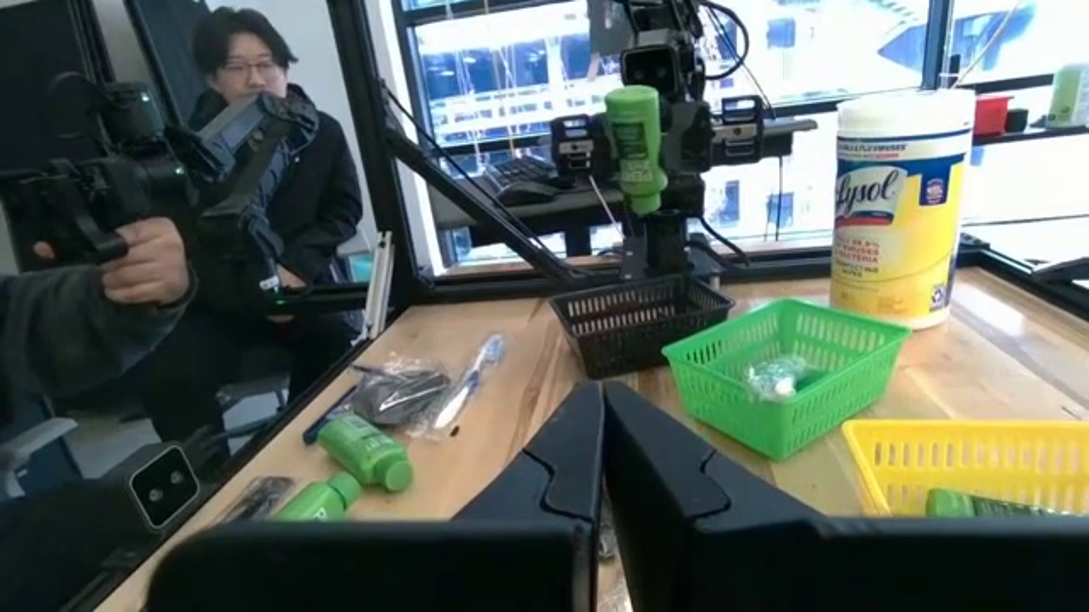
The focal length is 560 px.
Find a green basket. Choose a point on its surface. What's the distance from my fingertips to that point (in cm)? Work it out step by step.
Where the fingertips would meet: at (608, 401), depth ≈ 10.9 cm
Green basket: at (848, 345), depth ≈ 43.5 cm
Forward = object depth − fingertip depth = 43.5 − 10.9 = 32.6 cm
Right of the fingertips ≈ 22.1 cm
Down from the fingertips ≈ 1.2 cm
Straight-line distance = √(forward² + right² + down²) = √(32.6² + 22.1² + 1.2²) = 39.4 cm
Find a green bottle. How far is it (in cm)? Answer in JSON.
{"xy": [368, 453], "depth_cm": 39.5}
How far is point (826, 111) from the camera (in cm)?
322.6
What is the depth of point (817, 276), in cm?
69.0
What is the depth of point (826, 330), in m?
0.452
